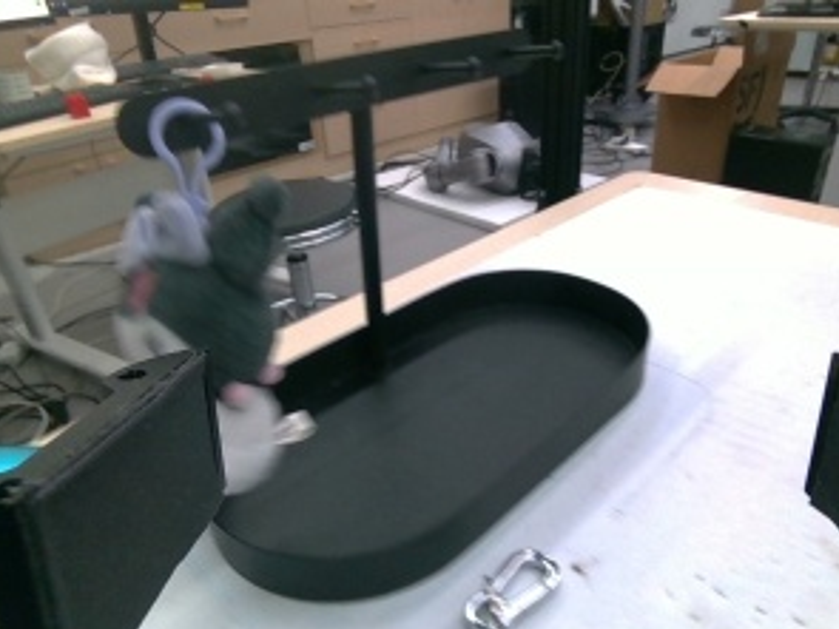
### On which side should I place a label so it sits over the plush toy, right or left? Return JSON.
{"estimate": "left"}

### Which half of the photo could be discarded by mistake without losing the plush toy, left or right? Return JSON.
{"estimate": "right"}

